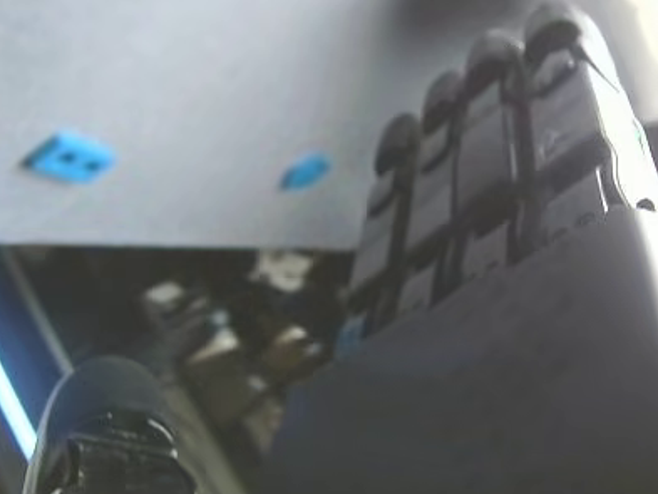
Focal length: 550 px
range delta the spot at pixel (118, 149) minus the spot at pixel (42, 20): 0.117 metres
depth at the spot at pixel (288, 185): 0.594 metres
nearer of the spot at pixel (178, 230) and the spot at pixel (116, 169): the spot at pixel (116, 169)
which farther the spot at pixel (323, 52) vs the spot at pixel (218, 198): the spot at pixel (218, 198)
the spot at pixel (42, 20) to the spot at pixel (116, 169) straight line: 0.144 metres
